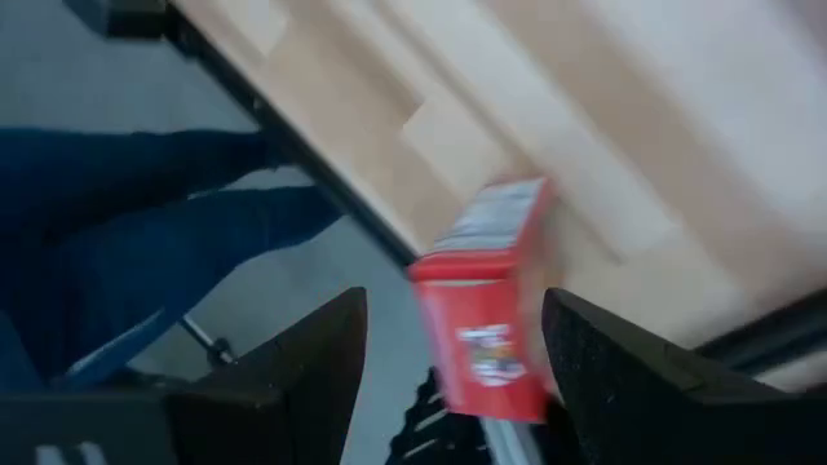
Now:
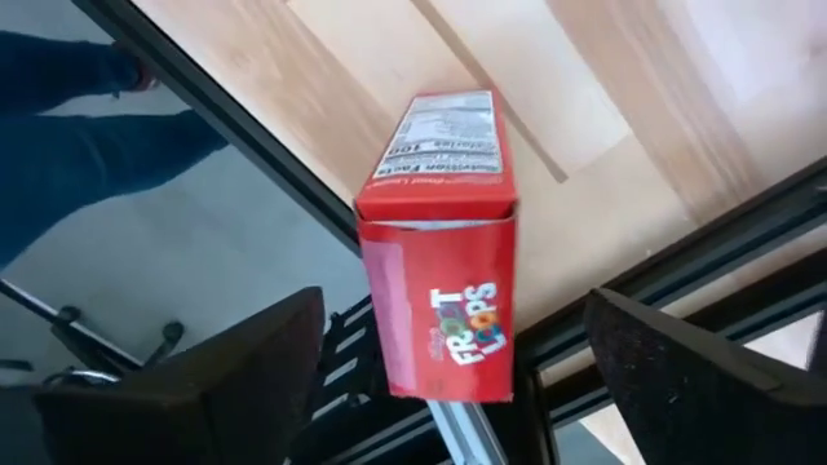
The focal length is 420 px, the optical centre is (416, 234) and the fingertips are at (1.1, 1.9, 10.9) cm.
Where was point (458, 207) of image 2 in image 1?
[474, 271]
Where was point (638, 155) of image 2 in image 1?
[693, 248]
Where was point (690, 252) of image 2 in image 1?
[742, 344]
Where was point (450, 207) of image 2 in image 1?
[469, 271]
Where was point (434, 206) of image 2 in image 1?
[460, 271]
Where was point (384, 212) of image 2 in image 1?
[429, 275]
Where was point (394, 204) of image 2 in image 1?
[435, 270]
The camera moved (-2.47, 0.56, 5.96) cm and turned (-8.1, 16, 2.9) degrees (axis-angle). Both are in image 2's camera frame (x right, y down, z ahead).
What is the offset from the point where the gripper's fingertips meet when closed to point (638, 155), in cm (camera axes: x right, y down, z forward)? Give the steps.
Match in image 1: (693, 248)
Lens distortion: small
Without the rotation = (693, 248) rotated by (8.1, -16, -2.9) degrees = (548, 180)
Parallax in x = 548 - 638 = -90 px
Pixels from centre = 548 - 416 = 132 px
Depth = (focal length * move right - pixels from centre * move ahead) / parallax = (420 * (-2.47) - 132 * 5.96) / (-90) = (-1037.4 - 786.72) / (-90) = -1824.12 / (-90) = 20.3 cm
Right of the camera: about 10.9 cm
Down from the camera: about -3.8 cm
Offset = (right, down, depth) - fingertips = (10.9, -3.8, 20.3) - (1.1, 1.9, 10.9) = (9.8, -5.7, 9.4) cm
Would the fingertips close on that exact spot? no
